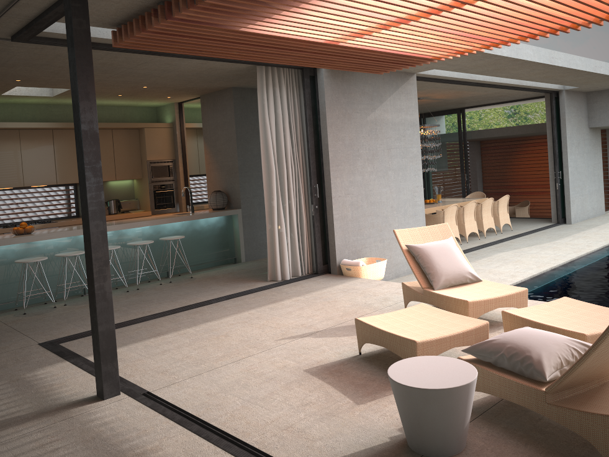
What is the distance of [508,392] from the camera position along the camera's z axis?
123 inches

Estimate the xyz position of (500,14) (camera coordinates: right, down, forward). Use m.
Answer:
(1.81, -1.97, 4.92)

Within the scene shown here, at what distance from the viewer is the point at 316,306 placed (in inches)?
242

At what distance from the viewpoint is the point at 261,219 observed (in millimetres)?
9579

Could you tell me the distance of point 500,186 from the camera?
19328 millimetres

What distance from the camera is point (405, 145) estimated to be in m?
8.79

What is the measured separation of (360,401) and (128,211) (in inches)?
315

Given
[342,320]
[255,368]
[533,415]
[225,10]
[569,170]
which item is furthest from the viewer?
[569,170]

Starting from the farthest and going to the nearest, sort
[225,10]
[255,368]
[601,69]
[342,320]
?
[601,69] → [342,320] → [255,368] → [225,10]

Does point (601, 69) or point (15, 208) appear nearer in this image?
point (15, 208)

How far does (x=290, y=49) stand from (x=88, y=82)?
2.53 metres

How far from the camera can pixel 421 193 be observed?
29.9 feet

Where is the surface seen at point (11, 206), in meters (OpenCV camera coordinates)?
(-5.02, -0.38, 9.44)

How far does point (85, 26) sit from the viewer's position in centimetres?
371

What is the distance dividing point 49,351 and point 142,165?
19.0 ft

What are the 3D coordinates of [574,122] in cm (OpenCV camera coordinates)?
(672, -262, 1343)

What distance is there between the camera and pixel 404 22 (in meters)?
4.86

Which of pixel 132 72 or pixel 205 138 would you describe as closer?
pixel 132 72

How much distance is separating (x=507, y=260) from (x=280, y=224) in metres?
4.35

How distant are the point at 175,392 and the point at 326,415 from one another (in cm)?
119

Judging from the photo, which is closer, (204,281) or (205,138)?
(204,281)

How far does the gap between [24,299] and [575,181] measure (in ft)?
40.4

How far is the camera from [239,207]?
30.6ft
